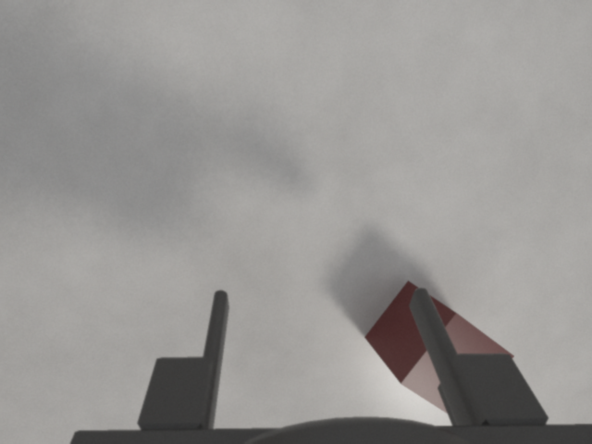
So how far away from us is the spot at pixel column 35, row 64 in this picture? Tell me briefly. Around 12.1 cm.
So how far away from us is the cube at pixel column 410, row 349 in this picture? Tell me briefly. Around 14.4 cm.
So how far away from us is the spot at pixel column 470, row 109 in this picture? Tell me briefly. Around 16.1 cm.
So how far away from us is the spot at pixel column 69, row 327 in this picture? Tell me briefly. Around 14.1 cm.
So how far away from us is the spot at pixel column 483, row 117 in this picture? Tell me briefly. Around 16.3 cm.
